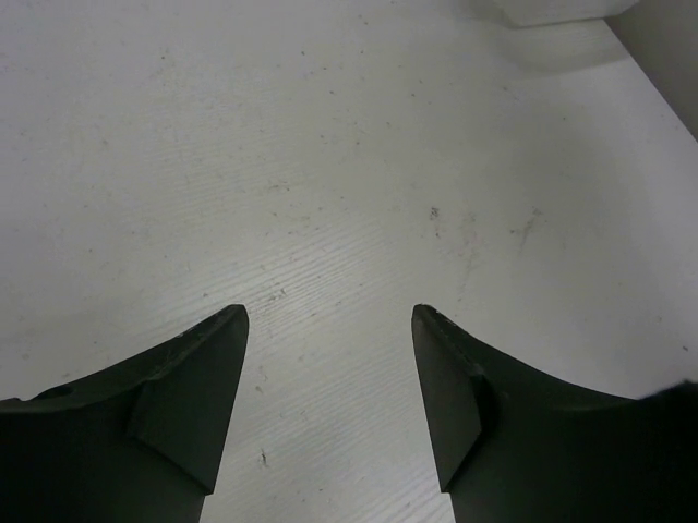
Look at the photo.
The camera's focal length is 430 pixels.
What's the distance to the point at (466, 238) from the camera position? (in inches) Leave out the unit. 12.3
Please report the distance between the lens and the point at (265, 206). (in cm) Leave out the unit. 26.9
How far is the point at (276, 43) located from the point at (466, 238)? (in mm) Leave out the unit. 206
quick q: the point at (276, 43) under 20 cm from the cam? No
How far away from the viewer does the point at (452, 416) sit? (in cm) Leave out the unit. 10.0
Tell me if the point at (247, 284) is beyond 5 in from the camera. Yes
